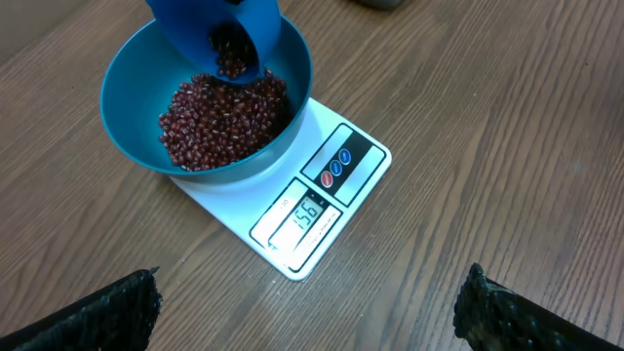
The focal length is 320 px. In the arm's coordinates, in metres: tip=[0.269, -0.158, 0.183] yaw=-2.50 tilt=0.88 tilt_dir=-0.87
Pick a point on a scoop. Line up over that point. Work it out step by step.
Scoop: pixel (219, 28)
Where the gripper would land: (327, 307)
Offset right in the picture ≈ -0.078 m
Offset up in the picture ≈ 0.194 m
Picture right, in the arm's axes = (cos(yaw), sin(yaw)) = (cos(-2.50), sin(-2.50)) = (-0.801, -0.598)
Picture up, in the arm's axes = (-sin(yaw), cos(yaw)) = (0.598, -0.801)
Move = offset right × picture right + offset up × picture up = -0.078 × (-0.801, -0.598) + 0.194 × (0.598, -0.801) = (0.178, -0.109) m
Goal = tip + move = (0.269, -0.158) + (0.178, -0.109) = (0.447, -0.267) m
Distance to move = √(0.178² + (-0.109)²) = 0.209 m
Already lined up (within 0.02 m)? 0.209 ≥ 0.02, so no
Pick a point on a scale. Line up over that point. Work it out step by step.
Scale: pixel (335, 185)
Where the gripper would land: (327, 307)
Offset right in the picture ≈ 0.009 m
Offset up in the picture ≈ 0.103 m
Picture right, in the arm's axes = (cos(yaw), sin(yaw)) = (cos(-2.50), sin(-2.50)) = (-0.801, -0.598)
Picture up, in the arm's axes = (-sin(yaw), cos(yaw)) = (0.598, -0.801)
Move = offset right × picture right + offset up × picture up = 0.009 × (-0.801, -0.598) + 0.103 × (0.598, -0.801) = (0.054, -0.088) m
Goal = tip + move = (0.269, -0.158) + (0.054, -0.088) = (0.323, -0.246) m
Distance to move = √(0.054² + (-0.088)²) = 0.103 m
Already lined up (within 0.02 m)? 0.103 ≥ 0.02, so no
